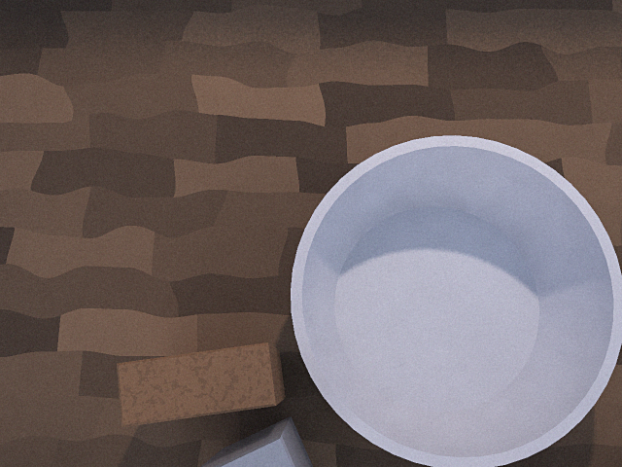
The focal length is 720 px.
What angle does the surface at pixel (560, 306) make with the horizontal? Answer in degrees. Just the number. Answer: 67
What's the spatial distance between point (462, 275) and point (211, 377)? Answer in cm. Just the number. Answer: 14.4
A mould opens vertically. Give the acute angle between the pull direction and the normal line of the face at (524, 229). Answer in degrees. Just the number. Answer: 66
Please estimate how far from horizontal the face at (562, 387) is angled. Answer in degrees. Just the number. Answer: 75
